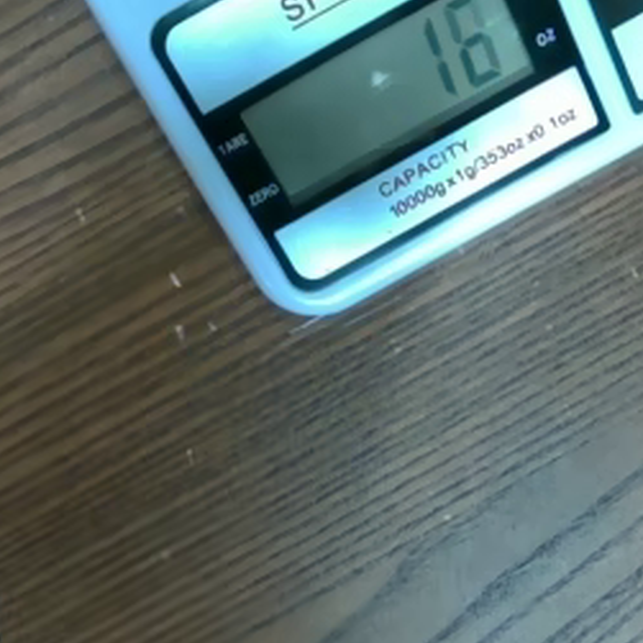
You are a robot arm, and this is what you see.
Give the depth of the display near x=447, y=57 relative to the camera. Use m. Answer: About 0.150 m from the camera.
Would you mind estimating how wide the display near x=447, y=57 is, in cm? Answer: I'd put it at 1.9 cm.
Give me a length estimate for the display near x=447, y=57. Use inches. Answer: 2.0 in or so.
